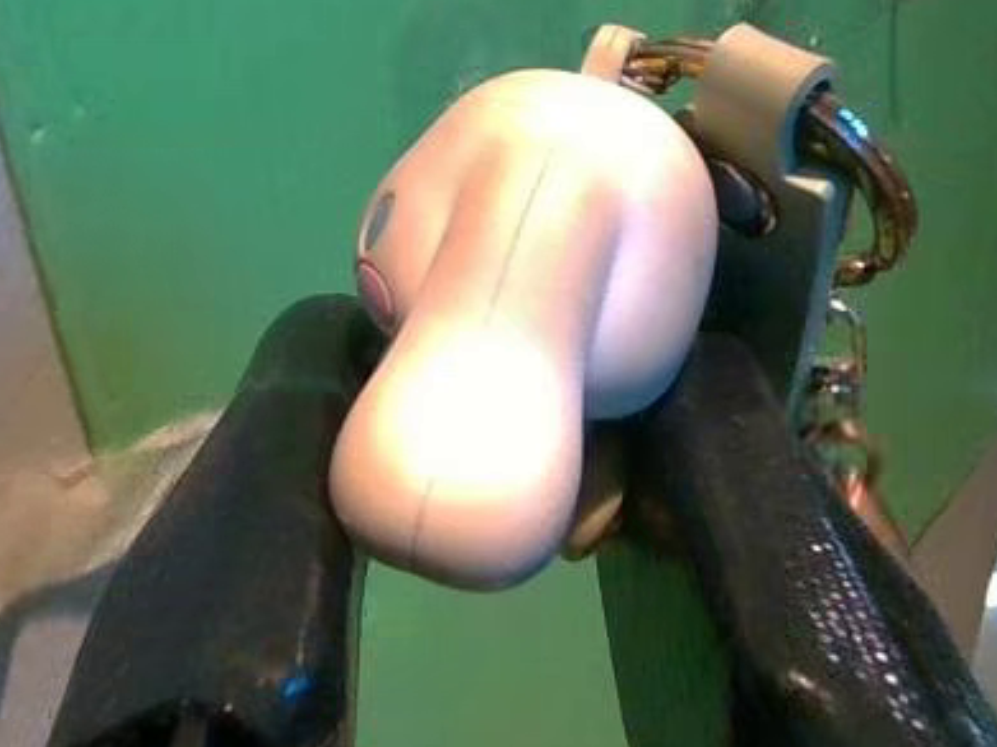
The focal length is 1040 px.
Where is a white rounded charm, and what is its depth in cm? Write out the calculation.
Position in the image: (539, 238)
Opposite edges: (429, 575), (594, 79)
Apparent size = √((594 − 429)² + (575 − 79)²) = 523 px
Actual size ≈ 3.6 cm
Distance from the camera = focal length × actual size / apparent size = 1040 × 3.6 / 523 = 7.2 cm
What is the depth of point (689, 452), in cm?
7.0
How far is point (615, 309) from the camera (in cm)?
7.1
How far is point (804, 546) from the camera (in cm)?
6.3
